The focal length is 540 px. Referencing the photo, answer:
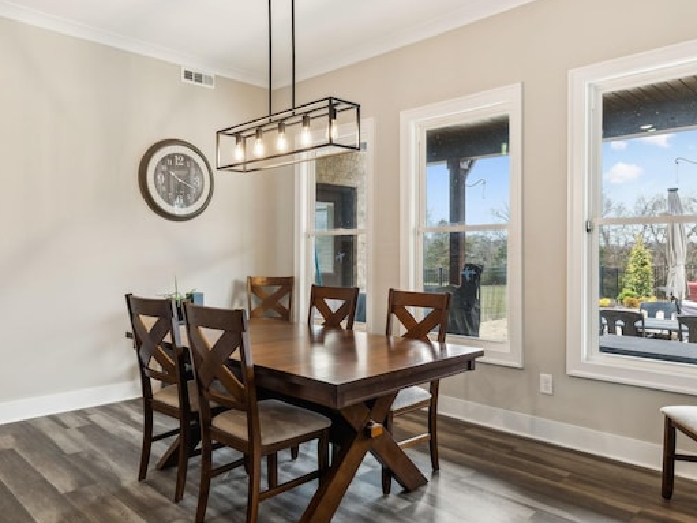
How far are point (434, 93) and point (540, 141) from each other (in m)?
0.95

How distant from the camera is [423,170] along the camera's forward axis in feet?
14.0

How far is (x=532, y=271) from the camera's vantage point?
3.60 metres

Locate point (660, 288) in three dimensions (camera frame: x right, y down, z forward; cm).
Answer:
(181, 16, 319)

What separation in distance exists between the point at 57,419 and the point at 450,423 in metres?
2.82

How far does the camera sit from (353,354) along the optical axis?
8.30 ft

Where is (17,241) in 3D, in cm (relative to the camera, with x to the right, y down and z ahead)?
(-240, -15, 381)

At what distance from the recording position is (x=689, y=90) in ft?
10.1

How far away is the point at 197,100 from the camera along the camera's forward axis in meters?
4.87

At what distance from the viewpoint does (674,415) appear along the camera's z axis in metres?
2.60

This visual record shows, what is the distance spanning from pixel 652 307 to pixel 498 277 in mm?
972

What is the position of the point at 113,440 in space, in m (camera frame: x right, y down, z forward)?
(-1.50, 1.14, 3.41)

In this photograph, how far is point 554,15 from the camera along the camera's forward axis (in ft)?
11.4

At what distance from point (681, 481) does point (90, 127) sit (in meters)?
4.59

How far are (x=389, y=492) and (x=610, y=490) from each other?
1.12 m

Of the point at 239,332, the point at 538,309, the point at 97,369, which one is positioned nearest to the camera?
the point at 239,332

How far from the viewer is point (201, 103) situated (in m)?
4.90

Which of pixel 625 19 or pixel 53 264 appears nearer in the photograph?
pixel 625 19

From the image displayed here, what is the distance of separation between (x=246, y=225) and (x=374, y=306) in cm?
161

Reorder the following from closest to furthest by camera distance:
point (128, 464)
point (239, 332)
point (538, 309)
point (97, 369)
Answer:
point (239, 332) < point (128, 464) < point (538, 309) < point (97, 369)

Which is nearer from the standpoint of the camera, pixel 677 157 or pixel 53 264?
pixel 677 157

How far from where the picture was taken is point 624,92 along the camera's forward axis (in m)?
3.30

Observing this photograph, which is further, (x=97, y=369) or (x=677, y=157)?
(x=97, y=369)
